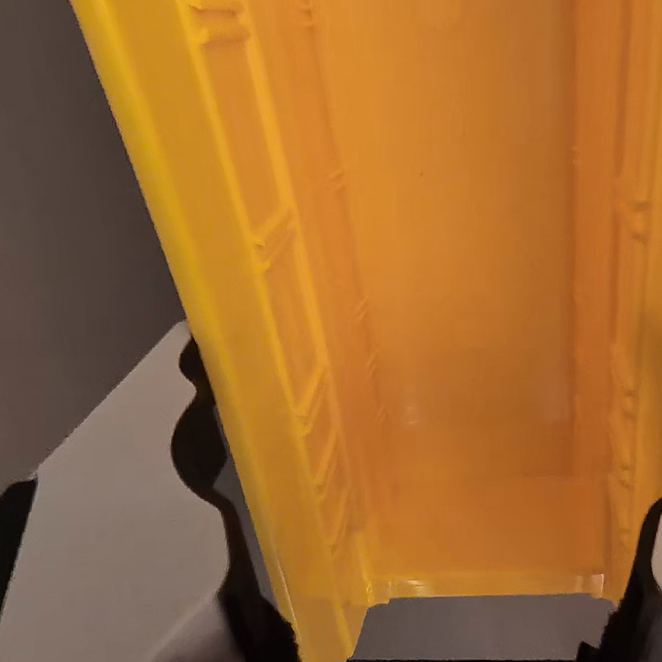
camera-to-point at (530, 61) distance: 0.184 metres
Distance (the point at (594, 47), the point at (553, 494)): 0.157 metres
more distant: the point at (413, 492) or the point at (127, 255): the point at (127, 255)
sensor-to-point at (511, 541) distance: 0.217 metres
the point at (594, 47) depth (from camera): 0.155 metres
the point at (553, 494) distance from viewpoint: 0.225 metres
